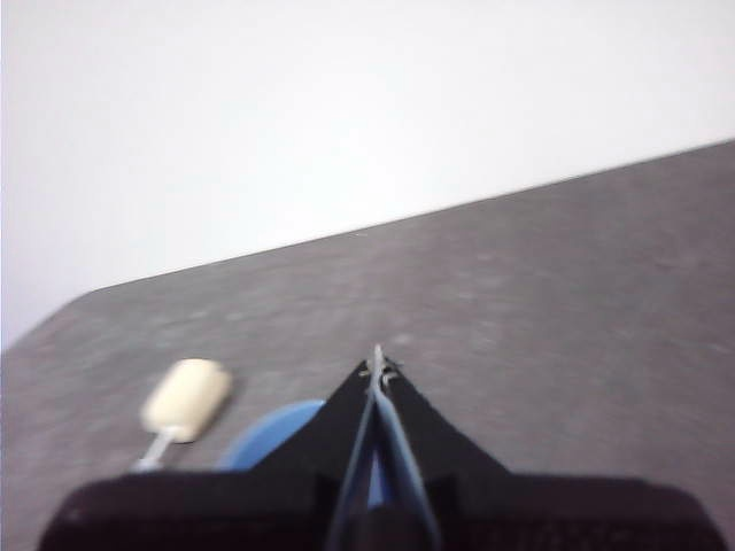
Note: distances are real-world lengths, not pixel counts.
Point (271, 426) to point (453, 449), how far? 23.0 centimetres
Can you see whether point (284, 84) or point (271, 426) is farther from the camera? point (284, 84)
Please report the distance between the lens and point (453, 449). 8.7 centimetres
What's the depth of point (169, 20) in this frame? 70.7 centimetres
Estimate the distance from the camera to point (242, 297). 74.1 centimetres
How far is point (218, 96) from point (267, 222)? 20.1 centimetres
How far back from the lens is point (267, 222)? 84.2 centimetres
